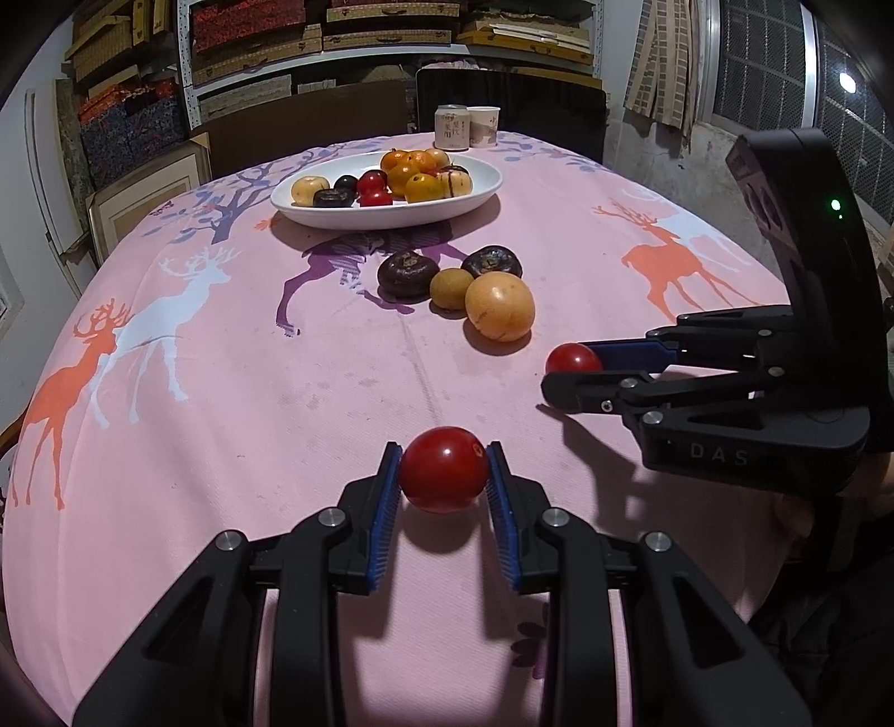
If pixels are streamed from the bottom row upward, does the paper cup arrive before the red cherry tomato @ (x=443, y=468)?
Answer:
no
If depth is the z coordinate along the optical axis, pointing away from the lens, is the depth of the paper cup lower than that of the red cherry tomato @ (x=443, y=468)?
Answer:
no
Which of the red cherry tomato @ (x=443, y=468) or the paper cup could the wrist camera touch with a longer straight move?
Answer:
the paper cup
